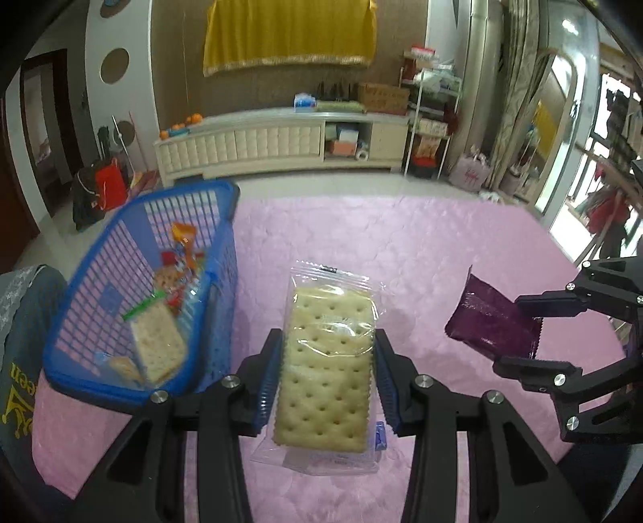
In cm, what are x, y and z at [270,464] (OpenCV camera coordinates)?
(-4.8, 17.0, 16.2)

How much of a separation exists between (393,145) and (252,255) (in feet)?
4.76

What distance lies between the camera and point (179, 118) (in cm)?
127.0

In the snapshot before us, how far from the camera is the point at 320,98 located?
136.1cm

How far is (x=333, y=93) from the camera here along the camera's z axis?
1376 mm

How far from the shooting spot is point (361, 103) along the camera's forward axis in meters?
1.29

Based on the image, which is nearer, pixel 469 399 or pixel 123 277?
pixel 469 399

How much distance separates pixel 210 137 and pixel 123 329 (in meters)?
1.37

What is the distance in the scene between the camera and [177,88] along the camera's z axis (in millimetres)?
1102

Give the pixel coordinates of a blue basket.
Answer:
(225, 258)

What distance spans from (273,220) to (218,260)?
0.787 ft

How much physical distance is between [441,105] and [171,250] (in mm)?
1679

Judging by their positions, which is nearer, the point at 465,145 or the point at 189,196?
the point at 189,196

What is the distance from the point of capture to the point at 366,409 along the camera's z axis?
0.310ft

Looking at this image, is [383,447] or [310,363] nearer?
[310,363]

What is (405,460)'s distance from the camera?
0.17m

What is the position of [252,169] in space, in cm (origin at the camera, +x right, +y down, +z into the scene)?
(-45.1, -61.8, 137.7)

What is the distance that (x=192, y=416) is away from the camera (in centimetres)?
6.1

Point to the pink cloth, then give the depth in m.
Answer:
(422, 250), 0.374 m

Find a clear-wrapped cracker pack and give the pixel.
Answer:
(328, 362)
